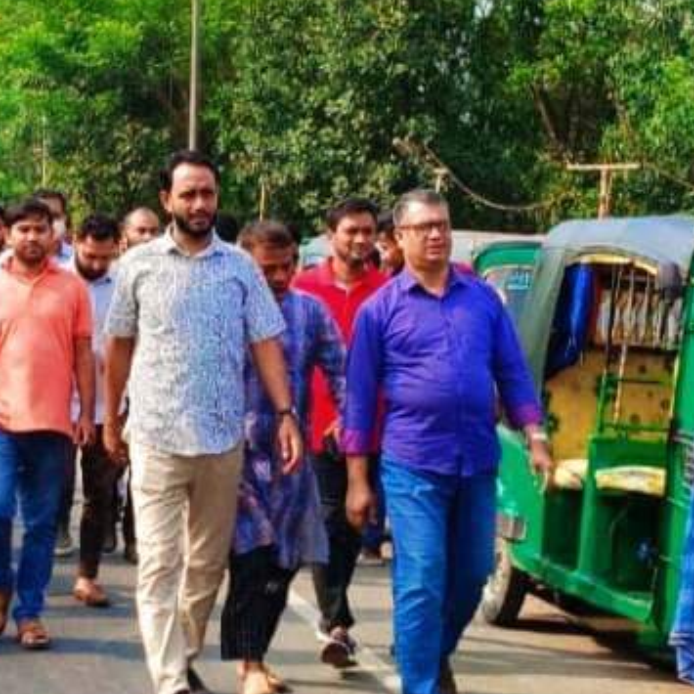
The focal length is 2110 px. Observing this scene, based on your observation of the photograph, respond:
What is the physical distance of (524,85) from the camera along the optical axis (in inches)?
1536

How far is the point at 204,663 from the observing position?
8733 mm

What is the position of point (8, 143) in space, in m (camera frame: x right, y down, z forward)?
(-9.21, -5.53, 58.16)

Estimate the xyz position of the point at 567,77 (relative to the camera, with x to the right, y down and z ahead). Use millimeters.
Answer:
(4161, -5077, 39818)

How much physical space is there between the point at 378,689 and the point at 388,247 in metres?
4.08

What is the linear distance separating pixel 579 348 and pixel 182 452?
303cm

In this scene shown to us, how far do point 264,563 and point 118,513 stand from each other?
15.4 ft

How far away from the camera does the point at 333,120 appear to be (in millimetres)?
38408

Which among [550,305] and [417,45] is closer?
[550,305]

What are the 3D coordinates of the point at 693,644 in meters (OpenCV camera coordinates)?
(1.29, 1.11, 7.80)

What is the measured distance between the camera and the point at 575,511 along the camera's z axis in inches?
374

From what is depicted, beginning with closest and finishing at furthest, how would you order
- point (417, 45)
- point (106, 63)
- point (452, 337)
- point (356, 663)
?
point (452, 337), point (356, 663), point (417, 45), point (106, 63)

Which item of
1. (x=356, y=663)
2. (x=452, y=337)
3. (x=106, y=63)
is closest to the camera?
(x=452, y=337)

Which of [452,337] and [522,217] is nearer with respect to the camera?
[452,337]

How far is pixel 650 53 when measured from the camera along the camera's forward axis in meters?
32.8

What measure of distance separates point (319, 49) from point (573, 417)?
95.8ft

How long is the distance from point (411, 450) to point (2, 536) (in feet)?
7.76

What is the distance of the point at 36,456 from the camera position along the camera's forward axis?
915cm

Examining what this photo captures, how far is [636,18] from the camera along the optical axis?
109ft

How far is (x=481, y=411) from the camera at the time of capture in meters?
7.50

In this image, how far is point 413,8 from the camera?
3783 centimetres

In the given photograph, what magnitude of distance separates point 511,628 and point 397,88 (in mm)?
28202

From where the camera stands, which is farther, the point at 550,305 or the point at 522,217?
the point at 522,217
